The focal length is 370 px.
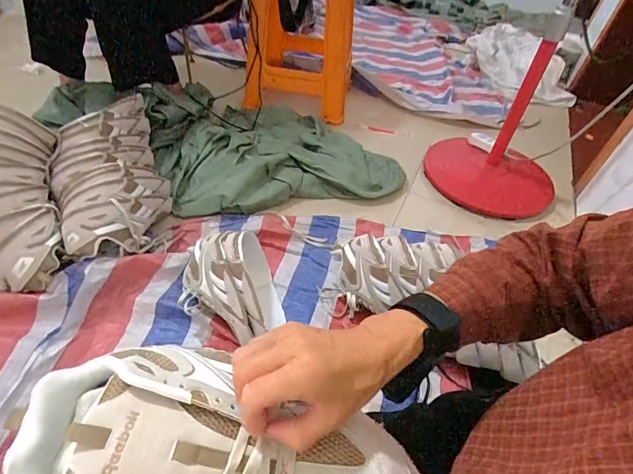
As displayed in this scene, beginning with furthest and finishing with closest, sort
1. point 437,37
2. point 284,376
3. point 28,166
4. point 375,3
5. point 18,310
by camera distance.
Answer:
point 375,3, point 437,37, point 28,166, point 18,310, point 284,376

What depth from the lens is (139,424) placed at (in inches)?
9.69

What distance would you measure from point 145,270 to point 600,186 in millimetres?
1151

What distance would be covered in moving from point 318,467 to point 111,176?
0.72 meters

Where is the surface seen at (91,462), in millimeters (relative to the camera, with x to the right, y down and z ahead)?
(-138, 139, 229)

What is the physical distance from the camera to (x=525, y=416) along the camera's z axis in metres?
0.28

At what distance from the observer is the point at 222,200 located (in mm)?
929

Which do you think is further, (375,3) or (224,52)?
(375,3)

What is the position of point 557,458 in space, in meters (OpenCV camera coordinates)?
(0.150, 0.139, 0.234)

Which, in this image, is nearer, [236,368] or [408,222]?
[236,368]

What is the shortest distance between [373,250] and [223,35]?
52.06 inches

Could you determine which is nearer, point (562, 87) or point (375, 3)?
point (562, 87)

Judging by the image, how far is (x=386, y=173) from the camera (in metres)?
1.08

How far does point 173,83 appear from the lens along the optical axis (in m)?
1.09

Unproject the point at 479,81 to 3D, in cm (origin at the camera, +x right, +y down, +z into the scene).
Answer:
(65.4, -62.5, 150.1)

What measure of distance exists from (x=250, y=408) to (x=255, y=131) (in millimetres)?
1030

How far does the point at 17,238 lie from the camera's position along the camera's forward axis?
68.5cm

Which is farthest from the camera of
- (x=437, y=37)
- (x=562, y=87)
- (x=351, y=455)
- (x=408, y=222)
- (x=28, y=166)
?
(x=437, y=37)

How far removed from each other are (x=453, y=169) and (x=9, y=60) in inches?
66.85

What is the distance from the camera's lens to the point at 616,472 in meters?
0.19

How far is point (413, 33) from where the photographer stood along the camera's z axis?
1.74m

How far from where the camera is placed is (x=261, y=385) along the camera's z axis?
0.24m

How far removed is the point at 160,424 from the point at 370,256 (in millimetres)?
522
